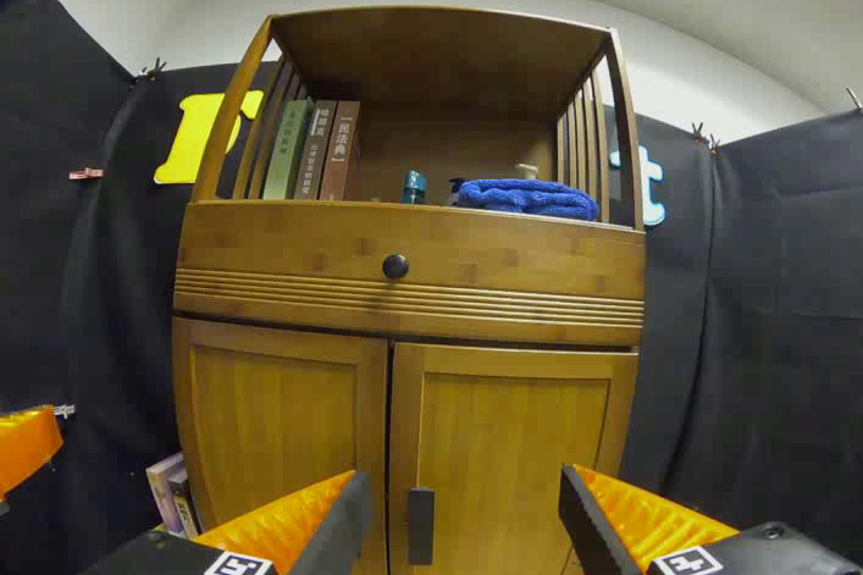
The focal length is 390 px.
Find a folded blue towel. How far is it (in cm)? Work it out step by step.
Pixel: (529, 197)
Endpoints: (453, 189), (598, 203)
Apparent size = sqrt((598 - 453)^2 + (203 - 189)^2) = 146 px
Real size: about 19.3 cm
Depth = focal length * real size / apparent size = 390 * 19.3 / 146 = 51.6 cm
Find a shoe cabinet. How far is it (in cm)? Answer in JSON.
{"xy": [409, 287], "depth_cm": 39.3}
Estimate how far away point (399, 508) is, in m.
0.384
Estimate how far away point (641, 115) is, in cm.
114.1
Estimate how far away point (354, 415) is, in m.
0.386
